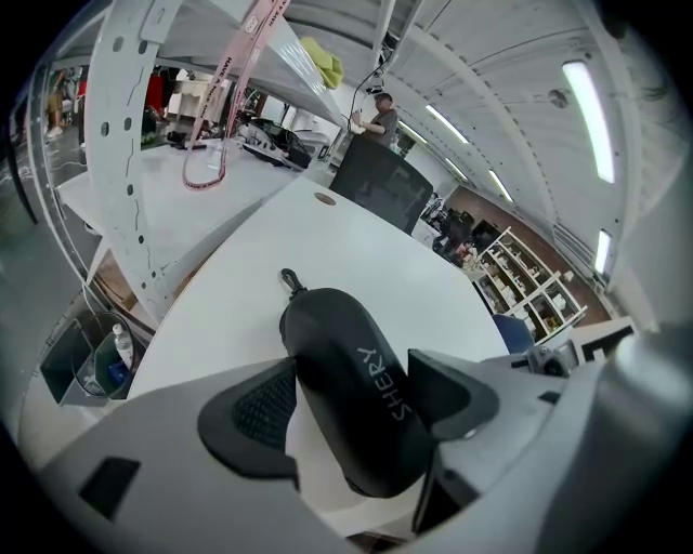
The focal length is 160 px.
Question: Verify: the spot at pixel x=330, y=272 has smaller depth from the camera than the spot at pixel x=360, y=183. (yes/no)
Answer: yes

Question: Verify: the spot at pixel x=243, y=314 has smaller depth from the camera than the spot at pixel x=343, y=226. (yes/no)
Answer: yes

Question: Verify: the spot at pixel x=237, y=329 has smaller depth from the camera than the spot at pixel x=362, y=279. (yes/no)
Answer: yes

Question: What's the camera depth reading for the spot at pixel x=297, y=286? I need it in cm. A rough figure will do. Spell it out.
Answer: seventeen centimetres

